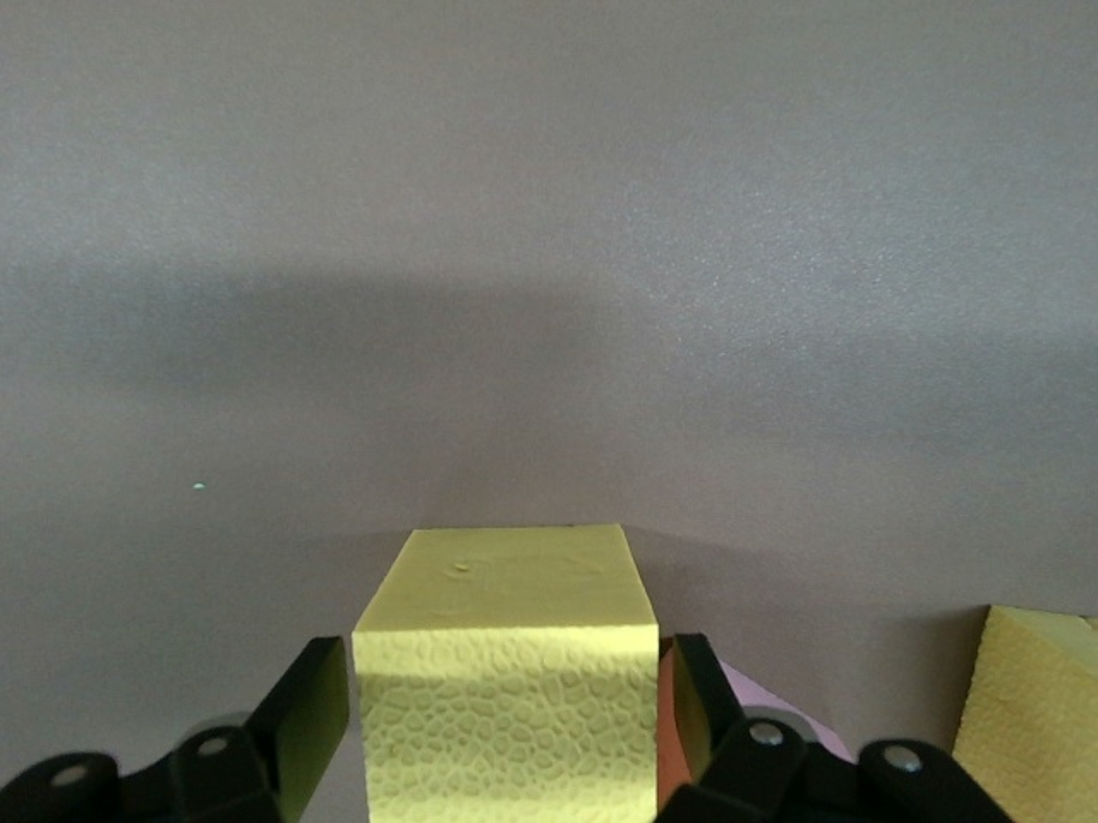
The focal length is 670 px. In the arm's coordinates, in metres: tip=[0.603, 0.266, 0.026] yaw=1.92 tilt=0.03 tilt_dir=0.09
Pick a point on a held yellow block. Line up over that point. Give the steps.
Held yellow block: pixel (506, 662)
Where the gripper would land: (509, 655)
Offset right in the image: about 0.002 m
Offset up in the image: about 0.016 m
Image right, in the arm's axes = (cos(yaw), sin(yaw)) = (cos(1.92), sin(1.92)) = (-0.342, 0.940)
Image up, in the arm's axes = (-sin(yaw), cos(yaw)) = (-0.940, -0.342)
Move = offset right * image right + offset up * image up = 0.002 * (-0.342, 0.940) + 0.016 * (-0.940, -0.342) = (-0.016, -0.004) m
New position = tip + move = (0.603, 0.266) + (-0.016, -0.004) = (0.587, 0.262) m
Distance to move = sqrt((-0.016)^2 + (-0.004)^2) = 0.016 m
Lined up before the move (within 0.02 m)? 0.016 < 0.02, so yes
